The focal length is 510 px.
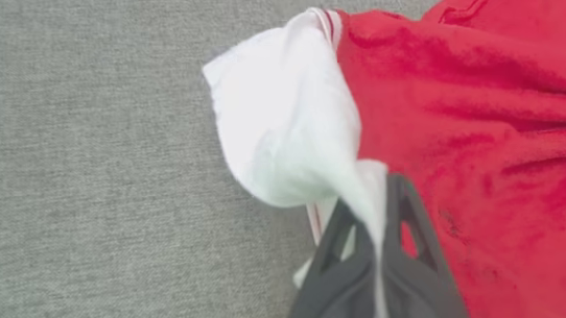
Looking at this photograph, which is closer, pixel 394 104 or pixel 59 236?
pixel 59 236

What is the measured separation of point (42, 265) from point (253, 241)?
0.068 metres

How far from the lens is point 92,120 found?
21.4 centimetres

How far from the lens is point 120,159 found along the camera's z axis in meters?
0.207

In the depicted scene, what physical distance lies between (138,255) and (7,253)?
0.133 ft

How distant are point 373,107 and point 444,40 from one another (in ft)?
0.153

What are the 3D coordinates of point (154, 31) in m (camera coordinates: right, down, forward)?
(-0.055, -0.056, 0.239)

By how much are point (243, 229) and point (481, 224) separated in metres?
0.097

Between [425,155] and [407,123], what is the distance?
0.017 m

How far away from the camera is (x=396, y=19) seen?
0.752ft

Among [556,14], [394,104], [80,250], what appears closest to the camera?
[80,250]

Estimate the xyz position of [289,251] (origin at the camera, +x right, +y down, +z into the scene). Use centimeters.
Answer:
(0.3, 3.5, 19.4)

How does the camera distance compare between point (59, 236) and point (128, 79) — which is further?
point (128, 79)

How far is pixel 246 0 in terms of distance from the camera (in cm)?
25.3

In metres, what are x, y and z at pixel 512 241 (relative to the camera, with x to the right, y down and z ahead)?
(0.095, 0.035, 0.200)

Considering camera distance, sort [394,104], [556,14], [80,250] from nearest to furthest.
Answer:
1. [80,250]
2. [394,104]
3. [556,14]

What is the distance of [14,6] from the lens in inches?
9.46

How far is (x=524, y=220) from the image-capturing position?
204 mm

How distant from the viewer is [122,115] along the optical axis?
0.709 feet

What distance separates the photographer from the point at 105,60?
0.751ft

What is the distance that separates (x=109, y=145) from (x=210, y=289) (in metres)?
0.068

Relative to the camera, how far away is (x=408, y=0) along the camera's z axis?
264mm
